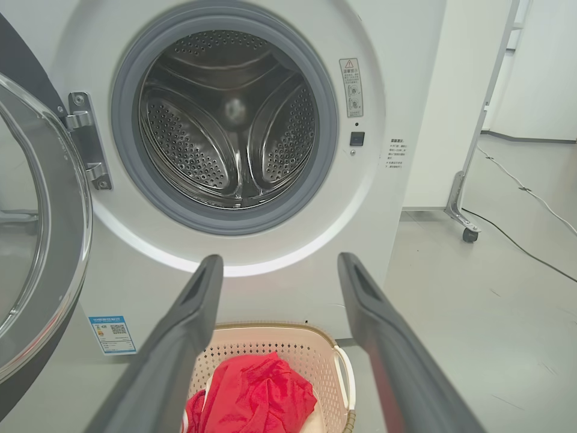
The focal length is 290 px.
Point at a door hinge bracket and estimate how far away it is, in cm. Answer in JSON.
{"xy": [80, 121], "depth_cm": 40.7}
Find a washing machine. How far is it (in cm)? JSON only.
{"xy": [134, 136], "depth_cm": 44.4}
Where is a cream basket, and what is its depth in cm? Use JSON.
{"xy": [302, 344], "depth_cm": 55.9}
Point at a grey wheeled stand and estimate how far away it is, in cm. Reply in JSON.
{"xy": [452, 209], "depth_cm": 123.3}
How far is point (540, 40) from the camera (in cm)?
224.3
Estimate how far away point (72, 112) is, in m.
0.408
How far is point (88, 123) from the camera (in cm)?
41.5
